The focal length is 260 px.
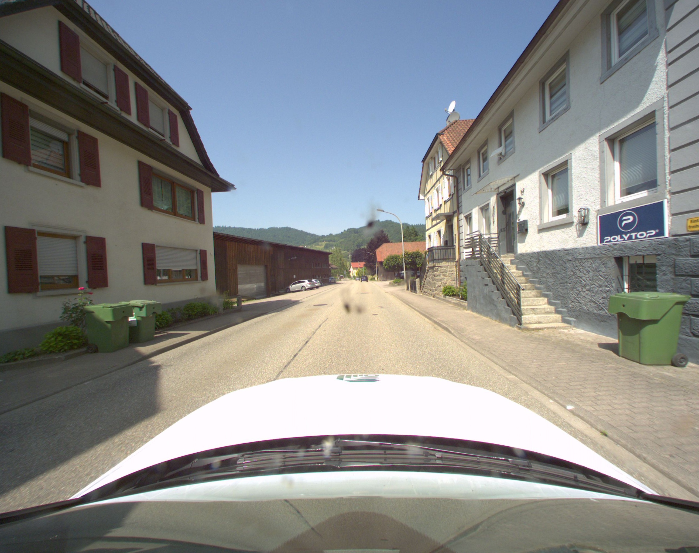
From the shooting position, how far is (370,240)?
75.5 m

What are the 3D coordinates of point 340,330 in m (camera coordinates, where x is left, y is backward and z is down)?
(0.40, -7.47, 1.56)

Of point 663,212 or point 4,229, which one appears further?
point 4,229

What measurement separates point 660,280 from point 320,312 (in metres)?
9.78

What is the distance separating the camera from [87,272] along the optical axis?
7.54m

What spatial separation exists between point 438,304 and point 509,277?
171 inches

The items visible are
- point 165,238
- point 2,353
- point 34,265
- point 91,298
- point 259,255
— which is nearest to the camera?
point 2,353

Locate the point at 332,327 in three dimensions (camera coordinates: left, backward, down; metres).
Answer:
(0.67, -7.90, 1.57)

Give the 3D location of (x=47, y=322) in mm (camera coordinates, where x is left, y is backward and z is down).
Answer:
(7710, -6579, 1186)

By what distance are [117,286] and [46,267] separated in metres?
1.80

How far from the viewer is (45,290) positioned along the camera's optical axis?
22.1 ft

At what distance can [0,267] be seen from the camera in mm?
5764

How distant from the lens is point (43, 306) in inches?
257

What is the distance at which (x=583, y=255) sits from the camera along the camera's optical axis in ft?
19.6

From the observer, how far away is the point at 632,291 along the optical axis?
4.16 meters

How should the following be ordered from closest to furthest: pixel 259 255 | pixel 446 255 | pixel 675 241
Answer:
pixel 675 241, pixel 446 255, pixel 259 255

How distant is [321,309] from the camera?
1247cm

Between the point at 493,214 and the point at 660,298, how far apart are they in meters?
6.96

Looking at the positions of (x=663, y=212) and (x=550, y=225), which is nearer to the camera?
(x=663, y=212)

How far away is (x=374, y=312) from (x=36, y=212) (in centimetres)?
1032

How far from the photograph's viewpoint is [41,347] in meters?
5.74

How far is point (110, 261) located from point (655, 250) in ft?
44.0

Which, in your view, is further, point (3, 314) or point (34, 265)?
point (34, 265)
